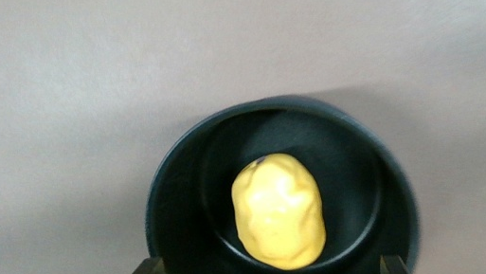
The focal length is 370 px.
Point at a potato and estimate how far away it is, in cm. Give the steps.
Pixel: (279, 210)
Edge pixels: (270, 154), (286, 270)
Size in the image = sqrt((286 - 270)^2 + (270 - 154)^2) = 117 px
Real size ≈ 8.6 cm
Depth = focal length * real size / size in the image = 370 * 8.6 / 117 = 27.2 cm
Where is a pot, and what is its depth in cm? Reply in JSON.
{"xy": [180, 212], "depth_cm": 27.3}
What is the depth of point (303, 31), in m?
0.284
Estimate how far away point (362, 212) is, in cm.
30.5
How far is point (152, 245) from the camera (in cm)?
23.3
